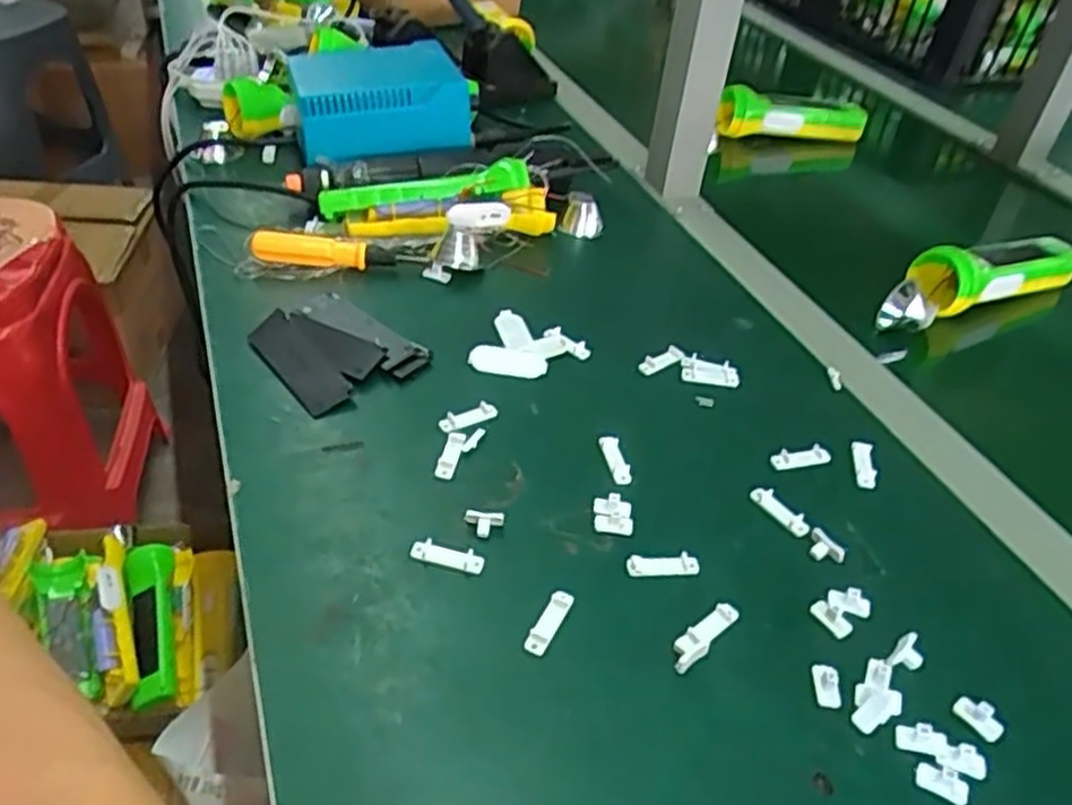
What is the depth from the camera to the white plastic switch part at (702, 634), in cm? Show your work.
Edges: (674, 669), (735, 608)
Physical span across the line of sight ~ 4.1 cm
Apparent span = sqrt((735 - 674)**2 + (669 - 608)**2) = 86 px
Focal length ~ 820 px
Depth = focal length * physical span / apparent span = 820 * 4.1 / 86 = 39.1 cm
